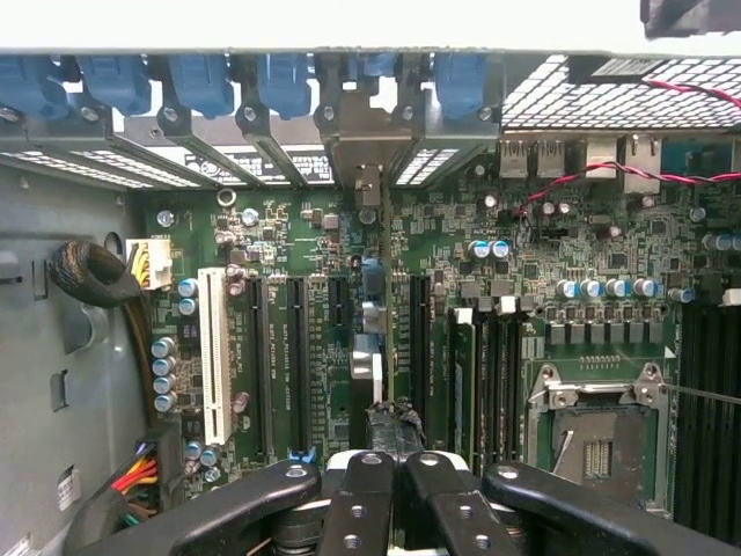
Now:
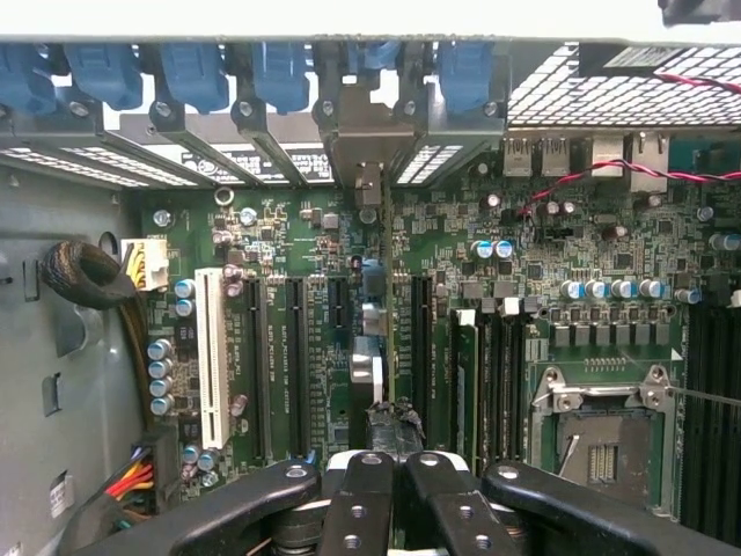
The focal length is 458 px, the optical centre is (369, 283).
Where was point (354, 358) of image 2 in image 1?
[355, 355]
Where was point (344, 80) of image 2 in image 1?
[344, 86]
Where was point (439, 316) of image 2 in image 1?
[437, 315]
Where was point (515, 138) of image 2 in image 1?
[511, 140]
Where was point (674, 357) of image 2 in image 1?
[667, 355]
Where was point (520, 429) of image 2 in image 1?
[516, 425]
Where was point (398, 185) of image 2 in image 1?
[397, 186]
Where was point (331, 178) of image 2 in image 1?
[332, 180]
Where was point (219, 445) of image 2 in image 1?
[221, 441]
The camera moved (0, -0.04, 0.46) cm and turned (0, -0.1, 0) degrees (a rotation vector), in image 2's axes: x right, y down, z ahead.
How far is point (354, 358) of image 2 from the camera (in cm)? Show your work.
Match in image 1: (355, 355)
Lens distortion: small
Without the rotation = (355, 355) rotated by (0, 0.1, 0) degrees = (356, 355)
Disparity in y = 355 - 358 = -3 px, too small to triangulate
Depth: about 16.5 cm
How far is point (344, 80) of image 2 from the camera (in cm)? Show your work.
Match in image 1: (344, 86)
Lens distortion: small
Without the rotation = (344, 86) rotated by (0, 0.1, 0) degrees = (345, 86)
Disparity in y = 86 - 80 = 6 px, too small to triangulate
Depth: about 11.4 cm
